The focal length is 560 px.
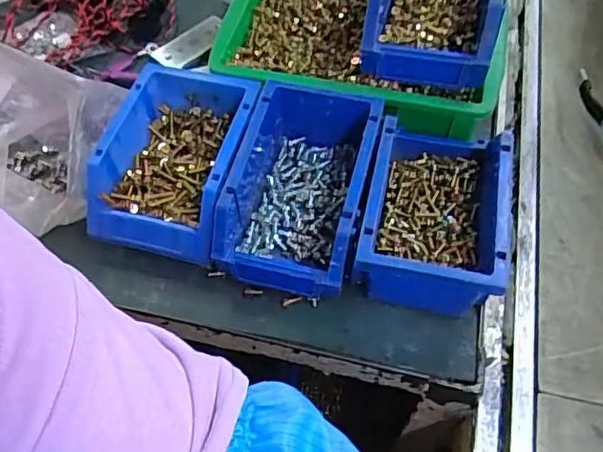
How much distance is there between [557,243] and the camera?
0.497 m

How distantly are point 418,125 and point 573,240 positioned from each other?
6.65 inches

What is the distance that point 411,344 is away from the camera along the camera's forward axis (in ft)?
1.396

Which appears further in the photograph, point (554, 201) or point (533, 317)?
point (554, 201)

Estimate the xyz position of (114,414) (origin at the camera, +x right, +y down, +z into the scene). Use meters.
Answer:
(-0.071, 0.071, 0.206)

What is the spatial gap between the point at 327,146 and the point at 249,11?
0.173 meters

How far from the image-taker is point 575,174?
534mm

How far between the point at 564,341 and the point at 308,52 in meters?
0.343

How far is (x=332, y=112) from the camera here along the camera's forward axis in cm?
49.1

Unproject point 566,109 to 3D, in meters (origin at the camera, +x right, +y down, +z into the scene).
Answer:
(0.266, -0.117, 0.580)

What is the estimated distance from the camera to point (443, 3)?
1.698 feet

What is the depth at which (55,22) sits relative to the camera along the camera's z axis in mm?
622

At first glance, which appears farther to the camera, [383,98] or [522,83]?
[522,83]

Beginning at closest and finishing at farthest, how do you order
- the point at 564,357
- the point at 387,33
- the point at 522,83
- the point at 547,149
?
the point at 564,357 → the point at 387,33 → the point at 547,149 → the point at 522,83

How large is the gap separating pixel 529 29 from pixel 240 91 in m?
0.386

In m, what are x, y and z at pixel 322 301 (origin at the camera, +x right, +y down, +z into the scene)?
(0.017, 0.061, 0.445)

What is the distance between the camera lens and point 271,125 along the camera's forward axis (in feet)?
1.681

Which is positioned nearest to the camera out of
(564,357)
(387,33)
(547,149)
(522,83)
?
(564,357)

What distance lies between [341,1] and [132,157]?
0.885 ft

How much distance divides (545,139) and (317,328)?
1.034ft

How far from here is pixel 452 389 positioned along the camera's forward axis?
1.335 ft

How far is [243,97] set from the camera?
473 millimetres

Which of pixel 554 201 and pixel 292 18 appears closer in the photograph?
pixel 554 201
